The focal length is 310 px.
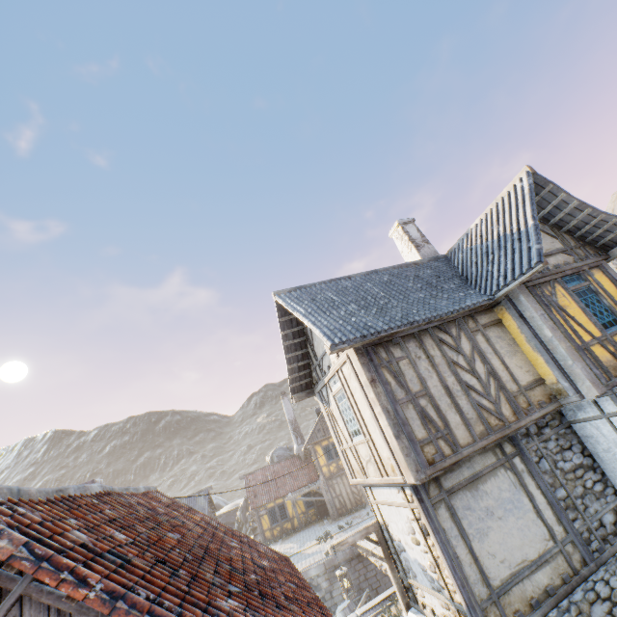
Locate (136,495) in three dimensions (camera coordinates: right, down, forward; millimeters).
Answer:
(-3726, 4039, 6680)

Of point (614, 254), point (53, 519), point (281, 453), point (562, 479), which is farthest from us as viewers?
point (281, 453)

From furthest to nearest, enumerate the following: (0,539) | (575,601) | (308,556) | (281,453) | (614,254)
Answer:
(281,453) > (308,556) > (614,254) > (575,601) > (0,539)

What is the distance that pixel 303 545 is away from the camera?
21734 millimetres

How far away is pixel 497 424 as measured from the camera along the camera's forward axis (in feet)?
23.2

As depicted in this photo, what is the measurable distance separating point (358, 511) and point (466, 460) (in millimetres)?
21586

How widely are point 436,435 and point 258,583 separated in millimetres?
4256

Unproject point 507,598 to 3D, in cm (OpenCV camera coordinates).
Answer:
(384, 559, 595)

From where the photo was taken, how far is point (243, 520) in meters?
35.0

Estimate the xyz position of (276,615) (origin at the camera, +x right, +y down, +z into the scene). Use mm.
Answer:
(-374, 3554, 3570)

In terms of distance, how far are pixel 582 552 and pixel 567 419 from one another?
2949 millimetres

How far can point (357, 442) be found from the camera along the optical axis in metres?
8.27

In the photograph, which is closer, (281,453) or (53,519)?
(53,519)

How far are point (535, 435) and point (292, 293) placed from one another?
7564 millimetres

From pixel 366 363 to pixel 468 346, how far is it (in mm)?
2892

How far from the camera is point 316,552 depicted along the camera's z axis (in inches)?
742

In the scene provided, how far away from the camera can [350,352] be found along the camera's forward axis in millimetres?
7465

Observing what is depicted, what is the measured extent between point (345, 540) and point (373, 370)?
16.0 ft

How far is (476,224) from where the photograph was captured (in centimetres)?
1084

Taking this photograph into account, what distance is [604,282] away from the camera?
29.5 ft

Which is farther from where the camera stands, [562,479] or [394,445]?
[562,479]

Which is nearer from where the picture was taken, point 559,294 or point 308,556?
point 559,294

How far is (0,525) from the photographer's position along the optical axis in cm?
241
